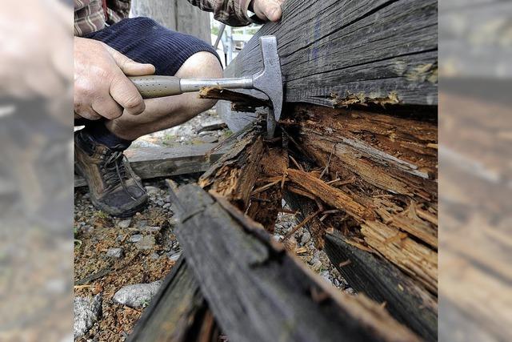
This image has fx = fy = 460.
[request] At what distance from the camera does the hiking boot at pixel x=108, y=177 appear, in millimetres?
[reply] 1277
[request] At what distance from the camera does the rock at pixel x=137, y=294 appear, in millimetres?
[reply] 893
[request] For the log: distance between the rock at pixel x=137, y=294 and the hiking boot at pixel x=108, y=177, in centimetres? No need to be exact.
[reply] 48
